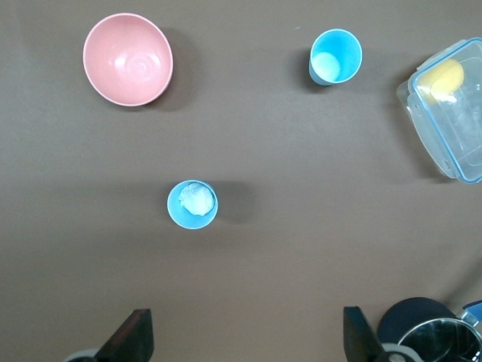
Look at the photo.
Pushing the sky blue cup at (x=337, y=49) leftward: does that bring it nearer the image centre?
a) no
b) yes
b)
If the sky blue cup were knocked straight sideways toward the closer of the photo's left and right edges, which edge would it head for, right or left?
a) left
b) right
b)
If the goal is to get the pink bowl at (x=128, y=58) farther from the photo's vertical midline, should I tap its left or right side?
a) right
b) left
a)
